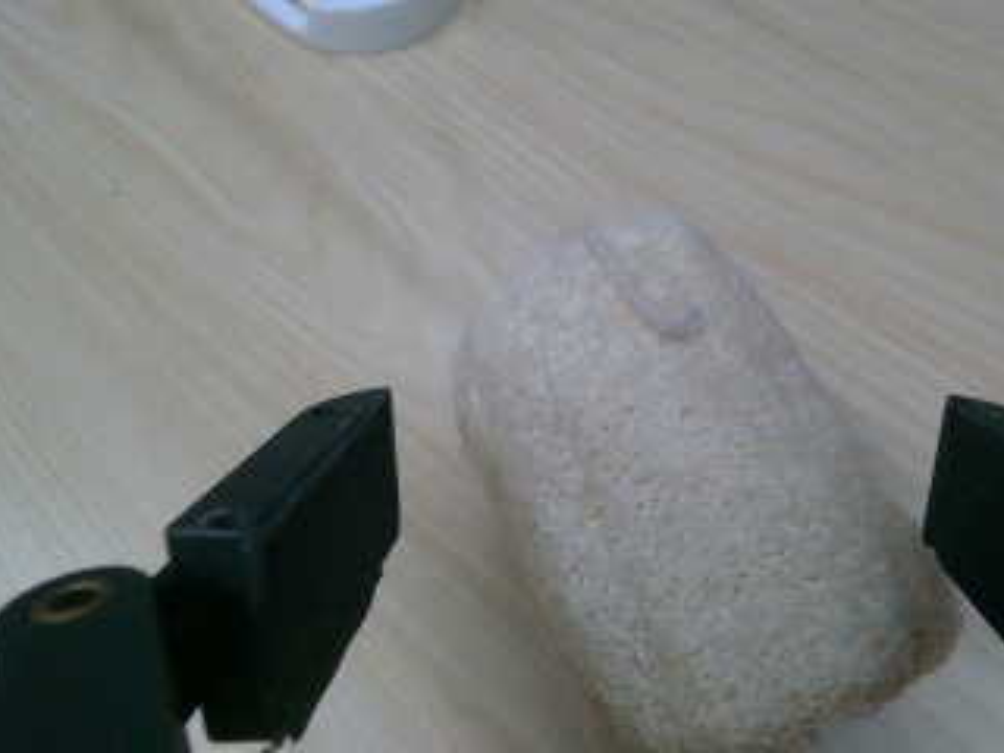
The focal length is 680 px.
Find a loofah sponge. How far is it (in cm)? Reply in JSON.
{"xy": [742, 588], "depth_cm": 9.2}
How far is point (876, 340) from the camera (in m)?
0.18
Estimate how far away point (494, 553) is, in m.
0.15
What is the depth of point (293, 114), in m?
0.21
